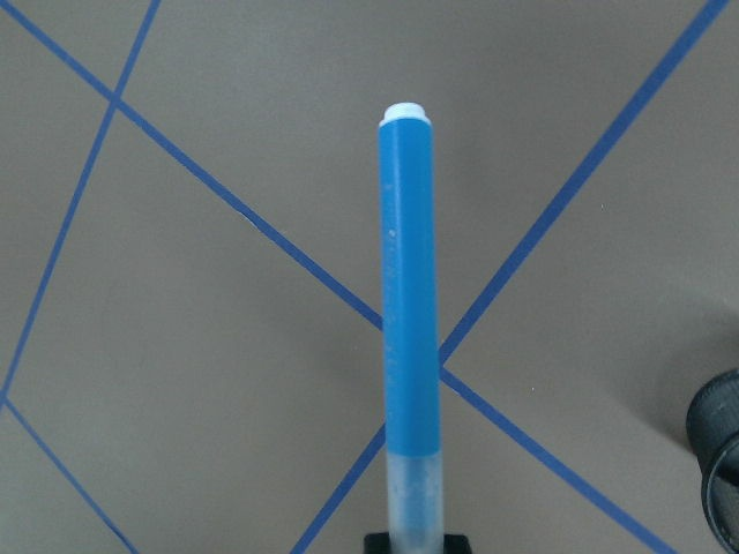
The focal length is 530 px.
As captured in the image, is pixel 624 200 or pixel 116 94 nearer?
pixel 624 200

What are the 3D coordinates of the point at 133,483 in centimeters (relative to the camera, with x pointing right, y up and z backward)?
(-28.3, -25.0, -63.7)

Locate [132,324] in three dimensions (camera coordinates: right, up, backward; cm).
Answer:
(-26.1, -5.5, -58.6)

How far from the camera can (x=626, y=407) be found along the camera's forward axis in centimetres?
36.7

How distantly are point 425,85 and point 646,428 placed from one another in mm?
287

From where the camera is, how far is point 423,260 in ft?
0.57

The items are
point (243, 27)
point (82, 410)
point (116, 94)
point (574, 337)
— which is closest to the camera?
point (574, 337)

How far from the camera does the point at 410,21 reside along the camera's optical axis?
38.8cm

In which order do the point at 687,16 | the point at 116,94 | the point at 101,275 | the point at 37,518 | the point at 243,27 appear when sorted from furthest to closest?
the point at 37,518, the point at 101,275, the point at 116,94, the point at 243,27, the point at 687,16

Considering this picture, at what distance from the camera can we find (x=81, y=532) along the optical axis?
71.3 cm

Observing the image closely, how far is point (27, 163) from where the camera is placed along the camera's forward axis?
618 mm

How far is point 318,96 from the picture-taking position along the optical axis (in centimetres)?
43.2

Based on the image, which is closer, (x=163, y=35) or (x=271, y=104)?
(x=271, y=104)

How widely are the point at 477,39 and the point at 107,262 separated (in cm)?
44.7

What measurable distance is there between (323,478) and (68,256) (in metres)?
0.39

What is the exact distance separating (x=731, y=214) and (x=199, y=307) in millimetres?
450

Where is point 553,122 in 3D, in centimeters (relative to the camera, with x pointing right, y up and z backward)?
(12.3, 10.2, -35.6)

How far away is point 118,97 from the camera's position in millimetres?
533

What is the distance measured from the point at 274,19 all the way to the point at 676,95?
0.31 meters

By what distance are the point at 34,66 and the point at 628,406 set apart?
2.200 feet

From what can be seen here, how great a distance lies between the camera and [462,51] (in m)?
0.38

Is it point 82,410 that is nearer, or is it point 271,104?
point 271,104

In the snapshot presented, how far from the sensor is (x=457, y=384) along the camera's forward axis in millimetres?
420
